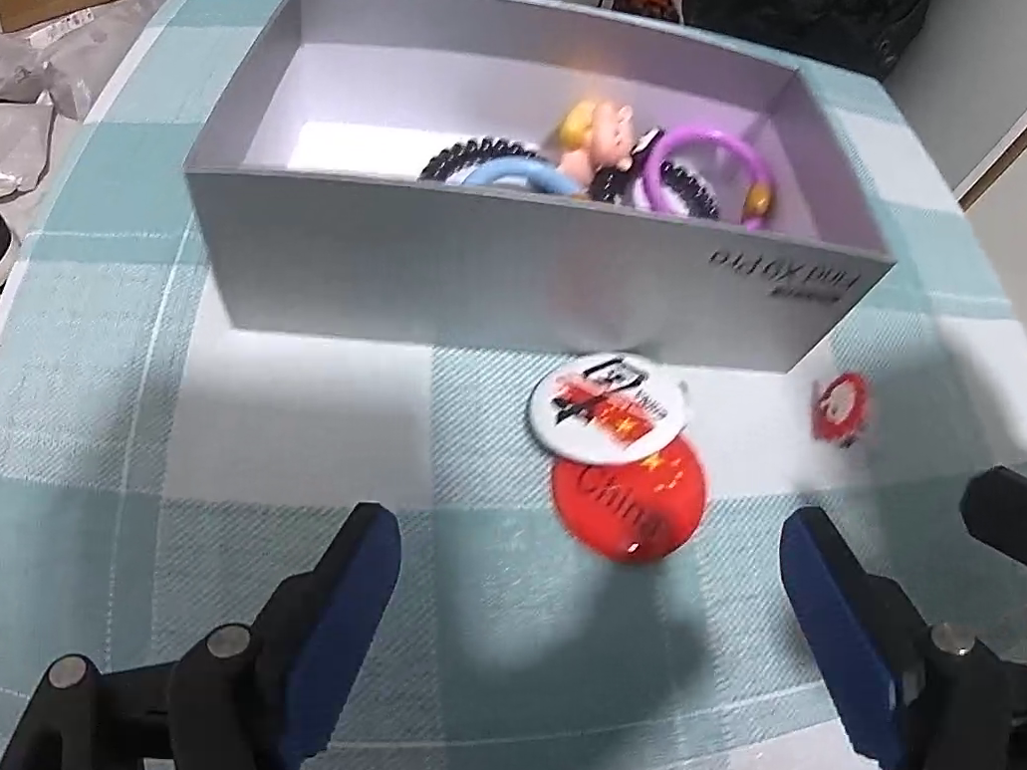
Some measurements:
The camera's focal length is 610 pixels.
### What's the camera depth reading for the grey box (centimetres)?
12.8 centimeters

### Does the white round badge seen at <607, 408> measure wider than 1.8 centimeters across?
Yep

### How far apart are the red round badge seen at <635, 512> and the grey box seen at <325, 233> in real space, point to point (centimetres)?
10.3 centimeters

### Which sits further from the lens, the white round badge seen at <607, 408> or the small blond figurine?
The small blond figurine

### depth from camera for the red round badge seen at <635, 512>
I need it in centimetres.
15.7 centimeters

